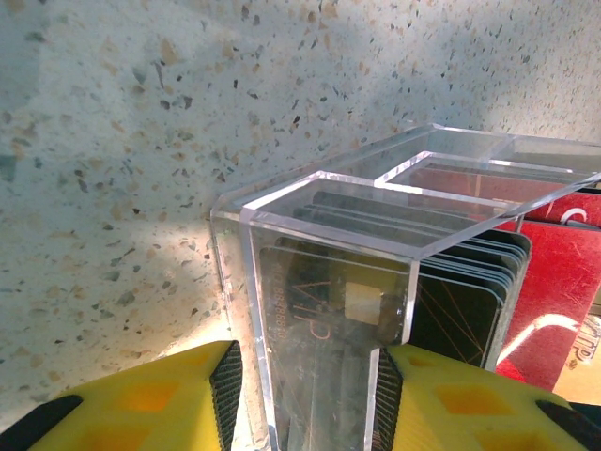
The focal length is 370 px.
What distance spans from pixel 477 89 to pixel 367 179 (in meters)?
0.09

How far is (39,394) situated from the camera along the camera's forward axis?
76 millimetres

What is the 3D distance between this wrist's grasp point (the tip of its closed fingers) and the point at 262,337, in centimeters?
1.3

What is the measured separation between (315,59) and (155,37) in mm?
41

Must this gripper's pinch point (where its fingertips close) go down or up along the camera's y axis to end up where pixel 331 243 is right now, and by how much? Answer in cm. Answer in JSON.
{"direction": "up", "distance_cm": 3.0}

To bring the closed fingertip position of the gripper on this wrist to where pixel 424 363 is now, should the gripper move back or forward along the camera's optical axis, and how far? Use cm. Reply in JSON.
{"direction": "back", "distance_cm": 1.8}

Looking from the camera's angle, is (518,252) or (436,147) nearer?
(518,252)

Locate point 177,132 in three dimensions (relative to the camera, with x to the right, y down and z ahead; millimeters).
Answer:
(-26, -20, 77)

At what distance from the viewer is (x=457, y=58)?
0.14 meters

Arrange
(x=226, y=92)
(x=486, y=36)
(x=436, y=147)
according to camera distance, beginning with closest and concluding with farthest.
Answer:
(x=226, y=92)
(x=436, y=147)
(x=486, y=36)

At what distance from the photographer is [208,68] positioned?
0.08m

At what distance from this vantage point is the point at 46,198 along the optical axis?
0.213 feet

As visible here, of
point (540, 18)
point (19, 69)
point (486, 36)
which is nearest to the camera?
point (19, 69)

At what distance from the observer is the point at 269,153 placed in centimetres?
9.4

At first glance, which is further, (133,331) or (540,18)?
(540,18)

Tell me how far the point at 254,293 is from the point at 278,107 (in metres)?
0.05

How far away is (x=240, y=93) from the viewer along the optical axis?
83 mm

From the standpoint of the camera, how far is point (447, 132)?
0.459ft

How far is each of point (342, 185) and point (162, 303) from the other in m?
0.05

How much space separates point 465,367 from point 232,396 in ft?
0.17

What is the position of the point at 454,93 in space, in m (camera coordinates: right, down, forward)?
(0.061, -0.052, 0.143)

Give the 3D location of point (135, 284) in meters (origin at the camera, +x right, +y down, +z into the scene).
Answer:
(-0.037, 0.013, 0.082)

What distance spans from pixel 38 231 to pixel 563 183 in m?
0.12

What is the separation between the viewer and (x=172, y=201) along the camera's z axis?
8.1cm

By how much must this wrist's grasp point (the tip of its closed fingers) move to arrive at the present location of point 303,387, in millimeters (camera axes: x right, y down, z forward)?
(0, 9, 5)

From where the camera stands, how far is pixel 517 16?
156 millimetres
